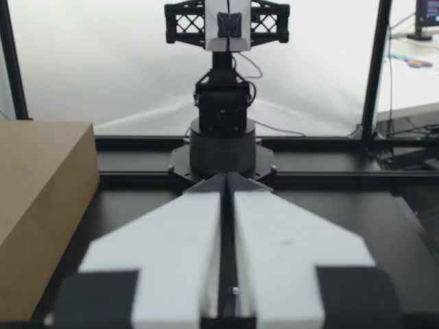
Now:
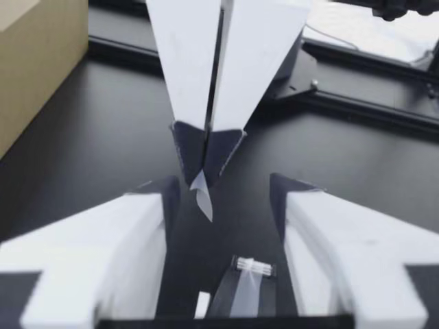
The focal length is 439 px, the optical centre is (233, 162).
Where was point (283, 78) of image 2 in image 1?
[250, 168]
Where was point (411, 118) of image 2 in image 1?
[355, 176]
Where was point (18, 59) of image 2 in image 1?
[58, 197]
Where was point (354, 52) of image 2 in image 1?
[303, 138]
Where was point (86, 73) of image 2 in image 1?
[101, 199]
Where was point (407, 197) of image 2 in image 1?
[361, 233]
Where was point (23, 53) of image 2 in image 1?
[60, 191]
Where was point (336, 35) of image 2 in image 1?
[287, 128]
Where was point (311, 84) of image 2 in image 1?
[271, 168]
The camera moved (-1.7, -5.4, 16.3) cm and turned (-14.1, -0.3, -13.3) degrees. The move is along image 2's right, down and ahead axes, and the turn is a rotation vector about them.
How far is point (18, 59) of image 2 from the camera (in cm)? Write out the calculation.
Same point in image 1: (58, 197)
Lens distortion: small
Corrected for the turn = (58, 197) rotated by (14.1, 0.3, 13.3) degrees = (66, 47)
Parallax in x = 66 - 18 = 48 px
Pixels from centre = 66 - 233 = -167 px
Depth = (focal length * move right - pixels from centre * move ahead) / parallax = (439 * (-1.7) - (-167) * 16.3) / 48 = (-746.3 - (-2722.1)) / 48 = 1975.8 / 48 = 41.2 cm
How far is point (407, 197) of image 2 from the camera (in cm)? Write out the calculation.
Same point in image 1: (361, 233)
Lens distortion: small
Corrected for the turn = (361, 233) rotated by (14.1, 0.3, 13.3) degrees = (354, 153)
Parallax in x = 354 - 407 = -53 px
Pixels from centre = 354 - 233 = 121 px
Depth = (focal length * move right - pixels from centre * move ahead) / parallax = (439 * (-1.7) - 121 * 16.3) / (-53) = (-746.3 - 1972.3) / (-53) = -2718.6 / (-53) = 51.3 cm
